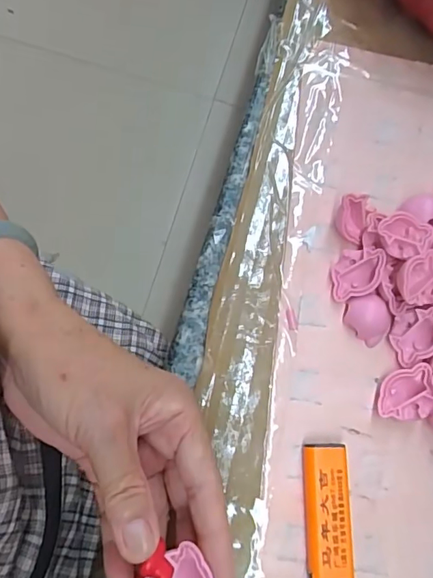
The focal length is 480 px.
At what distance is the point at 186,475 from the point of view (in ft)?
0.742

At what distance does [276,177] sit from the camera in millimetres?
323

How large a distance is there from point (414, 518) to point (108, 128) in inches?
53.80

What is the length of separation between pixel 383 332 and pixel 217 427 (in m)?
0.115

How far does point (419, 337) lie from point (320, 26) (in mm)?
230

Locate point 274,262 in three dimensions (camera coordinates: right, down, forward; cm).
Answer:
(3.7, -1.7, 30.9)

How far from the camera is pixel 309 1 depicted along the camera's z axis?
366 millimetres

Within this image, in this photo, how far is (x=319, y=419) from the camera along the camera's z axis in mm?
284

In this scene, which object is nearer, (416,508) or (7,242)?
(7,242)

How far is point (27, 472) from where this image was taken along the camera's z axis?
31.1 centimetres

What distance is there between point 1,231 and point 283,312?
0.548ft

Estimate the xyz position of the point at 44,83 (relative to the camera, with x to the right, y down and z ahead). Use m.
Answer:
(-0.487, -0.582, 1.355)

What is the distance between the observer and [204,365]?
0.289 metres

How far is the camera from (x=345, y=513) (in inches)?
10.30

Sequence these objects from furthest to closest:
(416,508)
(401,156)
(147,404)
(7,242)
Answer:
(401,156) → (416,508) → (7,242) → (147,404)

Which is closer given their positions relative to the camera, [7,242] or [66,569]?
[7,242]

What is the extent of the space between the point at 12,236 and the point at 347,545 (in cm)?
24.3

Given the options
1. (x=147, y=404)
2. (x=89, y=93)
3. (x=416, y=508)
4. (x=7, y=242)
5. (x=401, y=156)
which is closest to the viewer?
(x=147, y=404)

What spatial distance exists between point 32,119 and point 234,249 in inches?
53.43

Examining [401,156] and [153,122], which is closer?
[401,156]

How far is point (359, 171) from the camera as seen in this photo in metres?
0.322

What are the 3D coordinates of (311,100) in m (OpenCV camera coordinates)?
(0.067, -0.133, 0.340)

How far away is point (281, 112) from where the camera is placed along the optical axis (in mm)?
331
